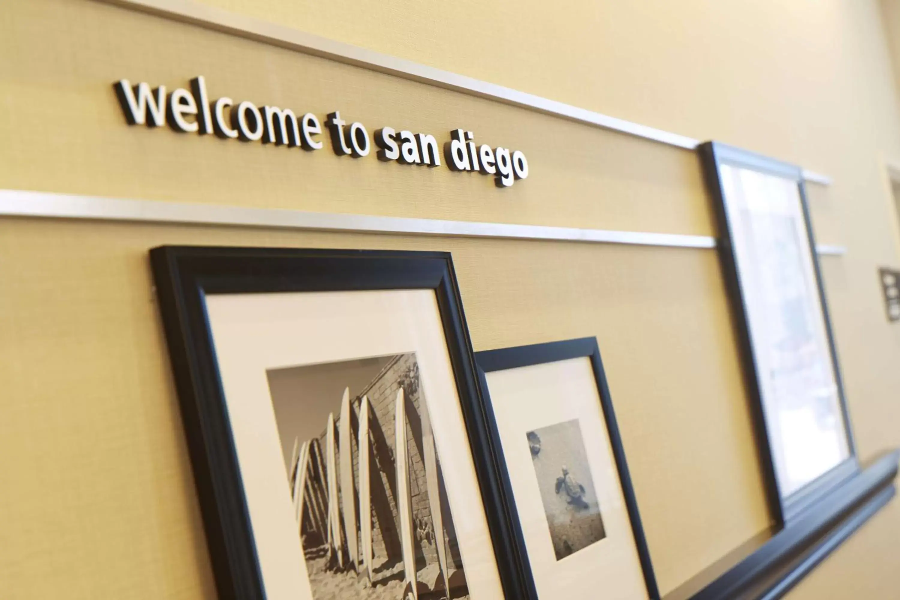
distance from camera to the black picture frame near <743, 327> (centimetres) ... 240
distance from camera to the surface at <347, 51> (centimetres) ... 169
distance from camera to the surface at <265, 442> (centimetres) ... 151
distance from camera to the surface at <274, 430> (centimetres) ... 152
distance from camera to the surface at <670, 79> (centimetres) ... 237
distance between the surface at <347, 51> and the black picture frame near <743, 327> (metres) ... 1.09
